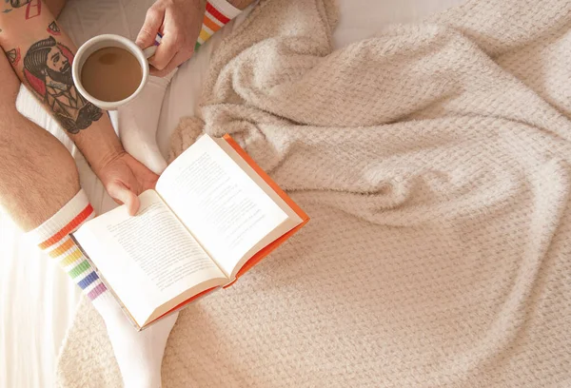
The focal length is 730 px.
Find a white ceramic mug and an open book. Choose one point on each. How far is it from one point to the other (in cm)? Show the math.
White ceramic mug: at (111, 44), depth ≈ 93.2 cm
Open book: at (190, 230), depth ≈ 98.2 cm
Gap across the image ≈ 25.7 cm
Depth gap = 98.2 - 93.2 = 5.0 cm
Straight-line distance = √(gap across the image² + depth gap²) = √(25.7² + 5.0²) = 26.2 cm
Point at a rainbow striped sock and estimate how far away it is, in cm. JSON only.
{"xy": [68, 248], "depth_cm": 104.9}
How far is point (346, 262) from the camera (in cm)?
106.7
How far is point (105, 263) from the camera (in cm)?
96.3
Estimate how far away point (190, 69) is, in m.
1.200
